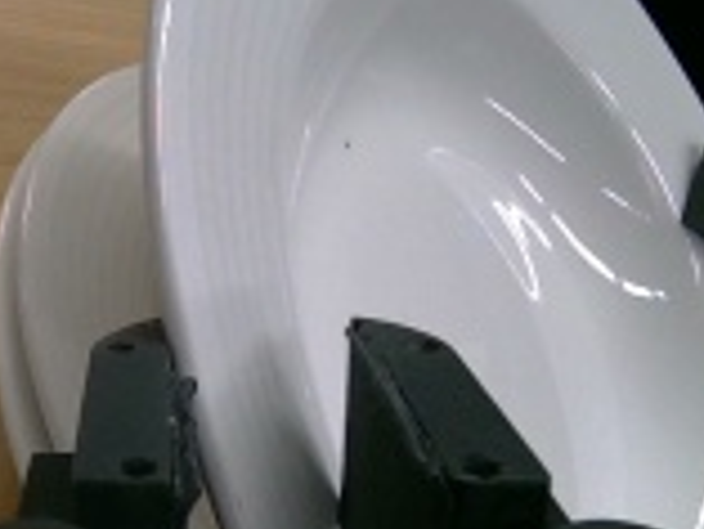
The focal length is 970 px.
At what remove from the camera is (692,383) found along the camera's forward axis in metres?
0.235

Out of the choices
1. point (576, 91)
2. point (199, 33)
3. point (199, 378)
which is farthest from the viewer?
point (576, 91)

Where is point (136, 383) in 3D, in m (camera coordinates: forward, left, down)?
(0.085, 0.019, 0.011)

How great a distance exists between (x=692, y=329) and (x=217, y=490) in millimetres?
177

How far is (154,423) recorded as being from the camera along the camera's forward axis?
0.260ft

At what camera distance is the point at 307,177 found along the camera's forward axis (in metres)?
0.172

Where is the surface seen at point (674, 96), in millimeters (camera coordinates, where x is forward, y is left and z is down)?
(259, -77, -40)

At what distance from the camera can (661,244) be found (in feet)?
0.796

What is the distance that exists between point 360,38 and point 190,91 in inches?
3.45

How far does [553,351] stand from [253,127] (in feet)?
0.387

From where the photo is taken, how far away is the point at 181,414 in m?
0.086

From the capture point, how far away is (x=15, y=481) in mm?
167

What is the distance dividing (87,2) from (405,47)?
15.6 cm

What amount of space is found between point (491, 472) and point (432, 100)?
0.144 metres

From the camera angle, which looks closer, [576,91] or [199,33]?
[199,33]

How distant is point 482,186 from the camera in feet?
0.727

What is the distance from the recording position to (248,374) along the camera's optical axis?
96 millimetres

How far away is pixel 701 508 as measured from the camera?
22.2cm

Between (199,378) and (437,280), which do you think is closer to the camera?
(199,378)

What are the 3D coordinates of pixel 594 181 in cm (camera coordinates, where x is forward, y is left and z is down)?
(23.8, -5.4, -1.8)

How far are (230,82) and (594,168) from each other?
137mm

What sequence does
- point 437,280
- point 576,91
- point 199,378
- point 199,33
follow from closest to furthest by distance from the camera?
point 199,378 < point 199,33 < point 437,280 < point 576,91

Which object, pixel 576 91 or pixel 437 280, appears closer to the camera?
pixel 437 280
